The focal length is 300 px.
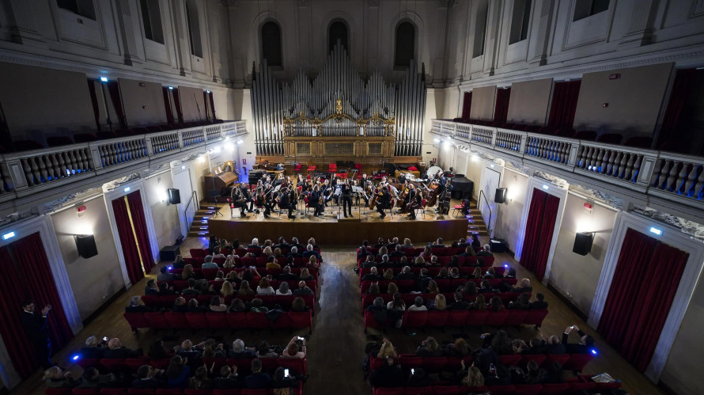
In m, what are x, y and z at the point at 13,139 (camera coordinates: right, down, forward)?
(-7.56, -1.30, 6.64)

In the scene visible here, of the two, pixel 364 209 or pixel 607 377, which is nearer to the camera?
pixel 607 377

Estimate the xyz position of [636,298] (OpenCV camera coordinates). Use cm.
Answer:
(643, 227, 699)

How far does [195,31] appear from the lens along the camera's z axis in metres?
15.8

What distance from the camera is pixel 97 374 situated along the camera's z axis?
5.12 m

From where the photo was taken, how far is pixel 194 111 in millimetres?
14928

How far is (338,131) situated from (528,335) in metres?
14.7

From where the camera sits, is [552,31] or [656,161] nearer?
[656,161]

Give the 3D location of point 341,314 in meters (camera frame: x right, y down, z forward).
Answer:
(-0.30, 3.21, 8.37)

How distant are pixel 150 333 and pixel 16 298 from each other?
8.99 ft

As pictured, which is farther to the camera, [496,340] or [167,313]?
[167,313]

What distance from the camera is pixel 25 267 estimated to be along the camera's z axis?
643 cm

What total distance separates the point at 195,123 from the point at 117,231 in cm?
701

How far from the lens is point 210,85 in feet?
54.4

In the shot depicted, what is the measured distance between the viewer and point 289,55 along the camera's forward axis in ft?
65.2

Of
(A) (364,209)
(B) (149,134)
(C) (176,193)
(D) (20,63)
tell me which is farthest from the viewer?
(A) (364,209)

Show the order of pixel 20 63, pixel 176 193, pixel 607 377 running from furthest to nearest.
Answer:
1. pixel 176 193
2. pixel 20 63
3. pixel 607 377

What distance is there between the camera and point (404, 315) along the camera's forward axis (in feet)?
23.9

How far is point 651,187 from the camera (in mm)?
5843

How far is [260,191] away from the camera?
13060 mm

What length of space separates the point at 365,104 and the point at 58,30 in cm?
1444

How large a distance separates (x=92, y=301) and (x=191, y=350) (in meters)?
4.65

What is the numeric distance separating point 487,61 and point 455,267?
10.9m
